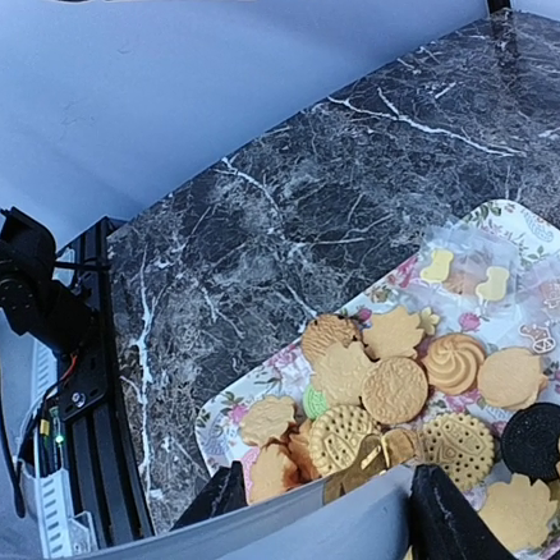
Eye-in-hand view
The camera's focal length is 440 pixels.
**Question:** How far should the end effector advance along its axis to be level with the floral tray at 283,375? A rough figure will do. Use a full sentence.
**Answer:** Along where the gripper points, the separation between its tips and the floral tray at 283,375 is 17 cm.

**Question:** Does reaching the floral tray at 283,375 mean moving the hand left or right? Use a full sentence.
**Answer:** The side of the gripper that the floral tray at 283,375 is on is the left.

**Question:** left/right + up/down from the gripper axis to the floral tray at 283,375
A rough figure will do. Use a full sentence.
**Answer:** To center the floral tray at 283,375 on the tool axis, the gripper moves 4 cm to the left and 12 cm down.

